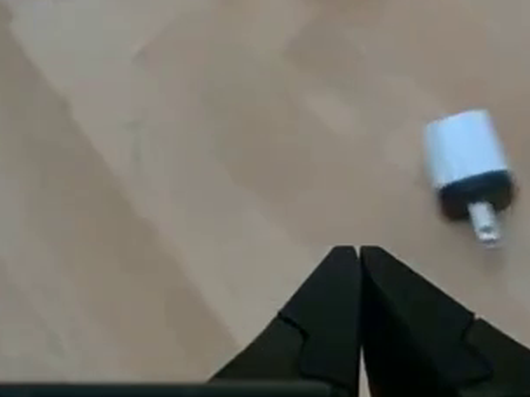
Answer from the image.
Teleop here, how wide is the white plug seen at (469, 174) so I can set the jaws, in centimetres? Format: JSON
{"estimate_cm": 2.7}

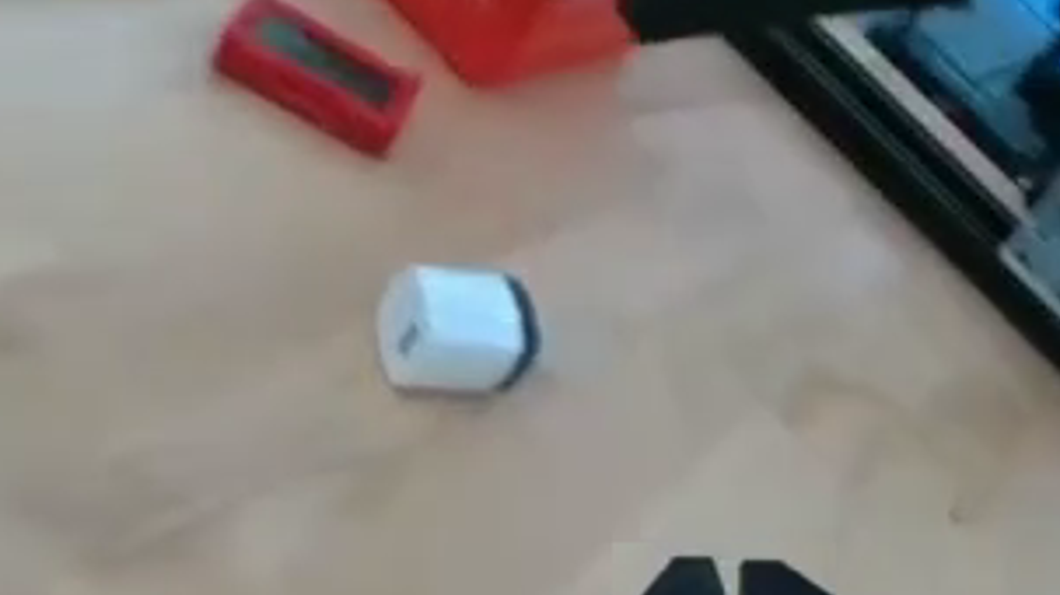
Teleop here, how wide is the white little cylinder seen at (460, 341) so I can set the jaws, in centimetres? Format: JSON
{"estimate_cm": 4.3}

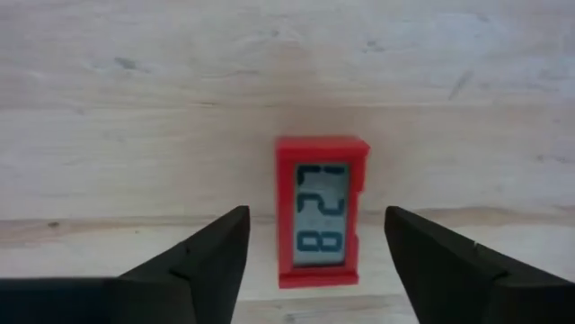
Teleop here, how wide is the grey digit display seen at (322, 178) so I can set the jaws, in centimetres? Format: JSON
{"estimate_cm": 2.1}

